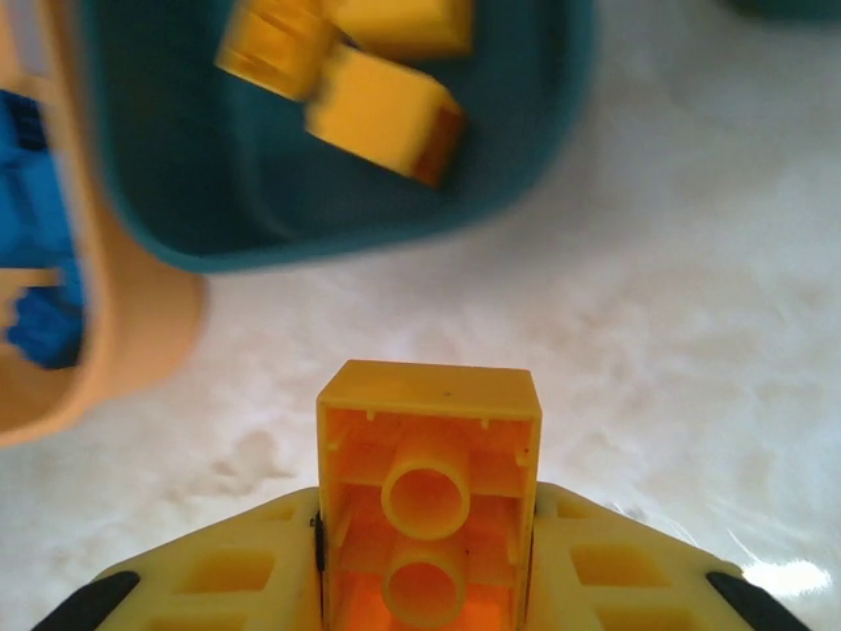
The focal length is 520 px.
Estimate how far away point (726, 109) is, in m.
0.171
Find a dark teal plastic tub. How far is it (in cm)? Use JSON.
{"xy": [220, 183], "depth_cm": 22.2}
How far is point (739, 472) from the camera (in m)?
0.176
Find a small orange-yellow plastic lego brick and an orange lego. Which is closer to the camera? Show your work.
Small orange-yellow plastic lego brick: at (427, 447), depth ≈ 7.5 cm
Orange lego: at (408, 29), depth ≈ 17.4 cm
Comparison: 7.5 < 17.4
Closer to the camera: small orange-yellow plastic lego brick
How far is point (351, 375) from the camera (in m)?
0.086
